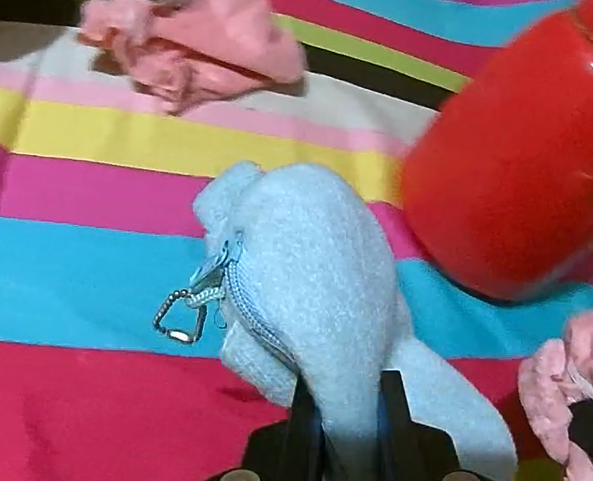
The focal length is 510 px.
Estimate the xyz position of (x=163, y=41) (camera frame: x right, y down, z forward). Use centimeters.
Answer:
(-9.3, -13.6, 32.1)

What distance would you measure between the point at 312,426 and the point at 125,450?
127 millimetres

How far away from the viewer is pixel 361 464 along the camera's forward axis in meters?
0.10

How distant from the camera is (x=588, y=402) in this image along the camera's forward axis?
0.15m

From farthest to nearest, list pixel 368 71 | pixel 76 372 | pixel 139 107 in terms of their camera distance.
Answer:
pixel 368 71 > pixel 139 107 > pixel 76 372

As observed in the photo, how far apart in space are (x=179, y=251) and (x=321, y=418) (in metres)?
0.17

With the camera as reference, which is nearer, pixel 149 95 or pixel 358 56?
pixel 149 95

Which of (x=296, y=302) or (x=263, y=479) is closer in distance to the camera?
(x=263, y=479)

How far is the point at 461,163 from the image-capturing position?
27.6 cm

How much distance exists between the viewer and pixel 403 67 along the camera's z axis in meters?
0.47

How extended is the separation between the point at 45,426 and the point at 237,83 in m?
0.25

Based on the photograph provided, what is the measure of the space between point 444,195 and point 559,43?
0.11 metres

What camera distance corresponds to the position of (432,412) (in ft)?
0.39

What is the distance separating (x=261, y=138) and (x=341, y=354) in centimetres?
23.9

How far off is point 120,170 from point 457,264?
0.686 ft

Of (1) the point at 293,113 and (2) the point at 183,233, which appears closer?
(2) the point at 183,233

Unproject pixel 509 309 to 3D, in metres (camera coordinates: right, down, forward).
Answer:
(0.145, 0.048, 0.324)

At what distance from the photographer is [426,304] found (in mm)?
298

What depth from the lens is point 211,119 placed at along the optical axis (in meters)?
0.32

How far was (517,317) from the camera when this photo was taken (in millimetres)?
322

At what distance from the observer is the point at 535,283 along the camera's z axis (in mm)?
299

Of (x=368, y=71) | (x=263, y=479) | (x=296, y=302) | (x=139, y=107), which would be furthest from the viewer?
(x=368, y=71)

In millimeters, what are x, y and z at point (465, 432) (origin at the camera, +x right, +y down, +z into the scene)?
(42, 49, 116)
